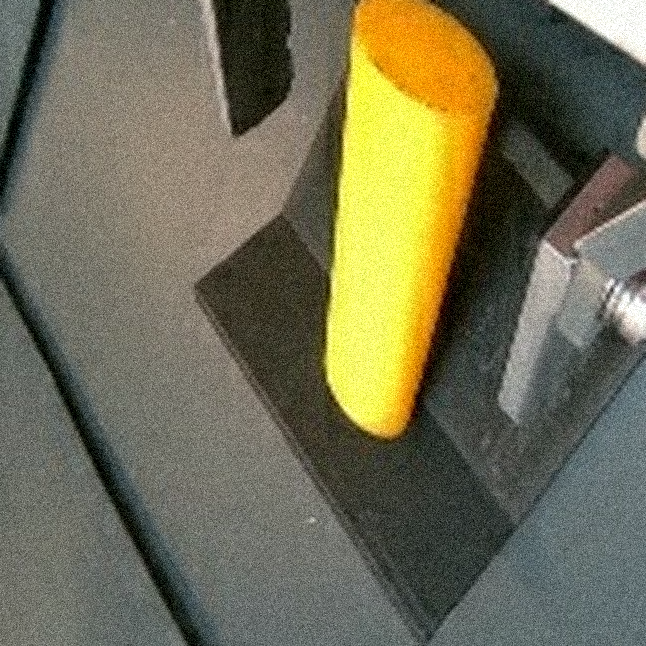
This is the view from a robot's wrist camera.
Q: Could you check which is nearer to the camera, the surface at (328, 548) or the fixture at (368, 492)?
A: Should be the fixture at (368, 492).
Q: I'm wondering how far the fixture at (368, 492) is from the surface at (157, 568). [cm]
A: roughly 15.5cm
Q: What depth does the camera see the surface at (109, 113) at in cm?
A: It's roughly 30.4cm from the lens.
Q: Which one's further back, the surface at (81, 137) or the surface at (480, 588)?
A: The surface at (81, 137) lies farther out.
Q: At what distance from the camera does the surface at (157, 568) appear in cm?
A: Somewhere near 30.6cm.
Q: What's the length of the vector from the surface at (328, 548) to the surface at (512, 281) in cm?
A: Roughly 11.0cm in a straight line.
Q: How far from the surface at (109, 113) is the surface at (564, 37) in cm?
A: I get 21.3cm.
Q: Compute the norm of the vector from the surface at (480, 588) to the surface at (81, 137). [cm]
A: 24.8cm
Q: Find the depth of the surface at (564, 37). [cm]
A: 18.0cm, roughly.
